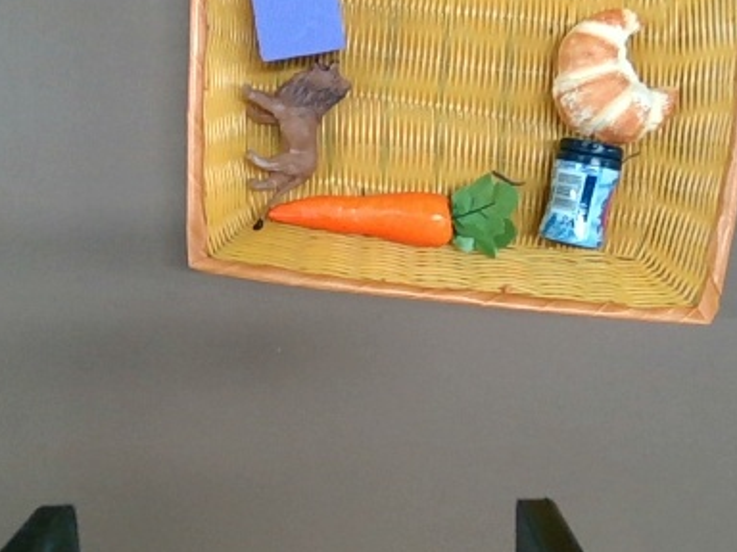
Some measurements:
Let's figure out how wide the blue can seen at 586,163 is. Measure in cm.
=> 4 centimeters.
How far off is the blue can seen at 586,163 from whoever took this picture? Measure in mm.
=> 545 millimeters.
